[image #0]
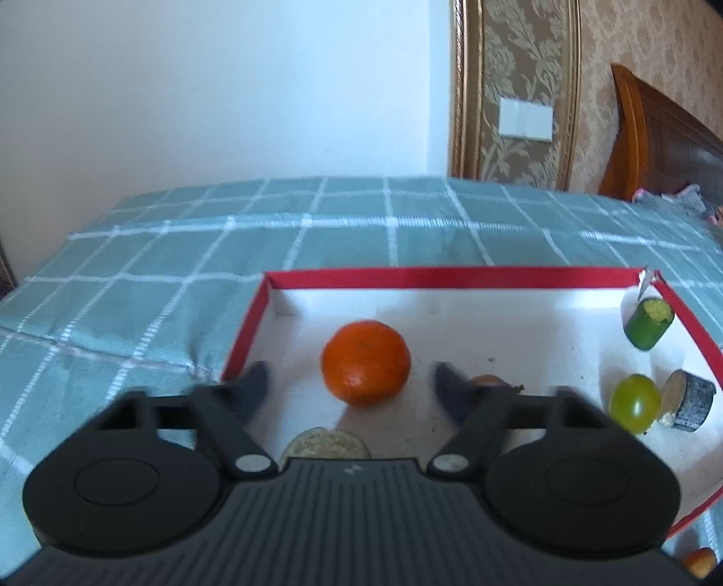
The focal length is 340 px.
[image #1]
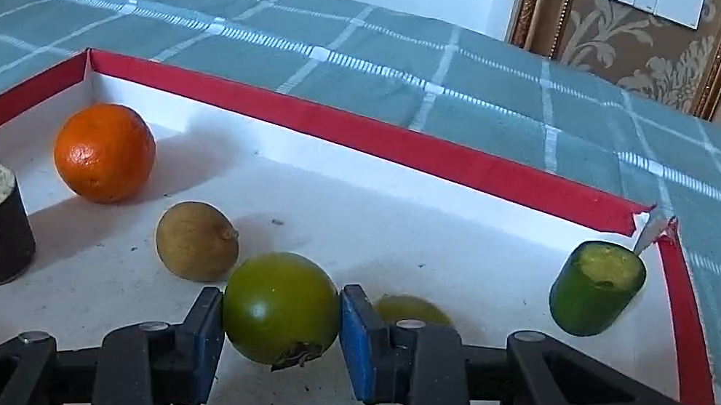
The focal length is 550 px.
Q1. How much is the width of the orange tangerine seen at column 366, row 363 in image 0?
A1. 4.2 cm

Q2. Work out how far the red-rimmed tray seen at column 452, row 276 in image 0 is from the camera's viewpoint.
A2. 21.7 cm

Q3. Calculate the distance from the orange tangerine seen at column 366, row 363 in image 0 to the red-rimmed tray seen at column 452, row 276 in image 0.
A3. 9.9 cm

